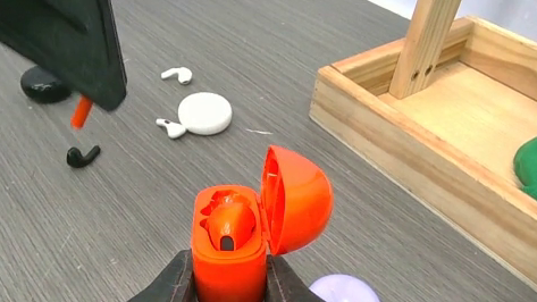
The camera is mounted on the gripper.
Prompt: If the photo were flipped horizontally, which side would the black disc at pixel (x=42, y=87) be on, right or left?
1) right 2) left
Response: 1

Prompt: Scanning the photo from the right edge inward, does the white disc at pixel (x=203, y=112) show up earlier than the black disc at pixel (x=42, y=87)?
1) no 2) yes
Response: 2

